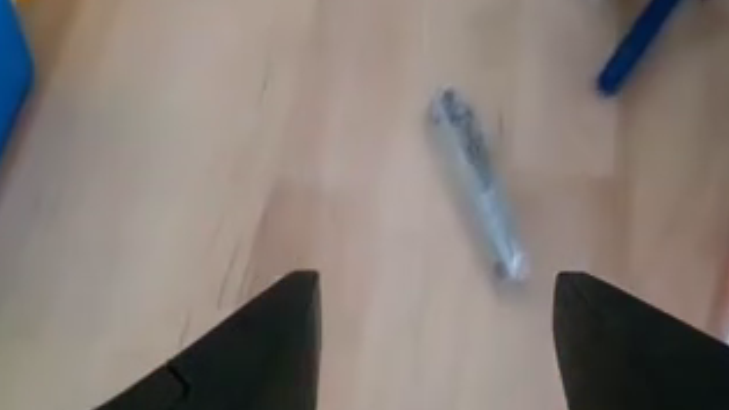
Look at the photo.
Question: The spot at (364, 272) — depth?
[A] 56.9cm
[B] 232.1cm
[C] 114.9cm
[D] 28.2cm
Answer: [D] 28.2cm

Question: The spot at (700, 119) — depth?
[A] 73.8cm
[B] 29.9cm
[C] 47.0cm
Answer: [B] 29.9cm

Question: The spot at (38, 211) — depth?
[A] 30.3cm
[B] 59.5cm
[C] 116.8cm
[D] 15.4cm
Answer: [A] 30.3cm

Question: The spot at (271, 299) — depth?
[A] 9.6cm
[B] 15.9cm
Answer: [A] 9.6cm

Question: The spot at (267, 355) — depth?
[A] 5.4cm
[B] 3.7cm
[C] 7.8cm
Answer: [C] 7.8cm

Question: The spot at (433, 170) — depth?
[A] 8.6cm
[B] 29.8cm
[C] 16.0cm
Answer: [B] 29.8cm

